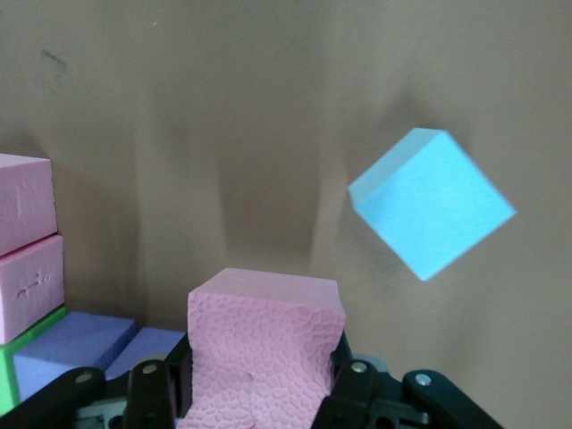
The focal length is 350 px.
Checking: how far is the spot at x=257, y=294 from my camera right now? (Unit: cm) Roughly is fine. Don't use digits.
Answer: Thirteen centimetres.
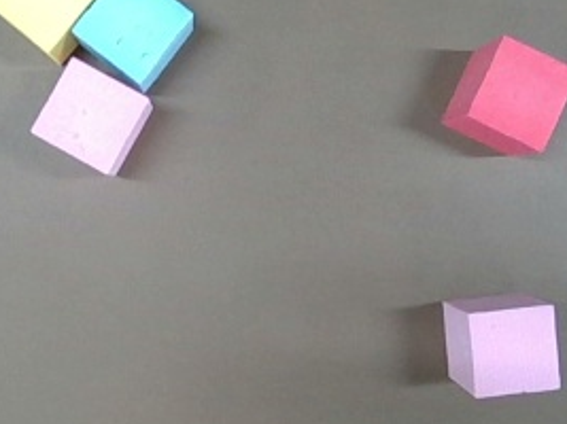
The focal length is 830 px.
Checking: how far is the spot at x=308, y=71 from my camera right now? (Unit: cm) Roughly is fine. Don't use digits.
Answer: Sixty-three centimetres.
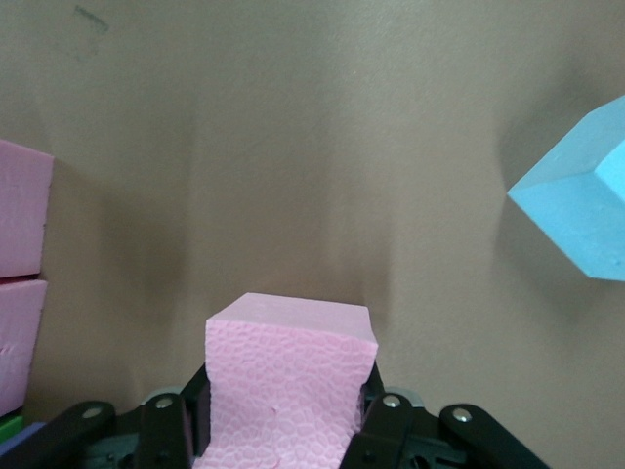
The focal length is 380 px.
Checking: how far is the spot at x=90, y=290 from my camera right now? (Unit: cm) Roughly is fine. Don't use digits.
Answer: Nineteen centimetres.
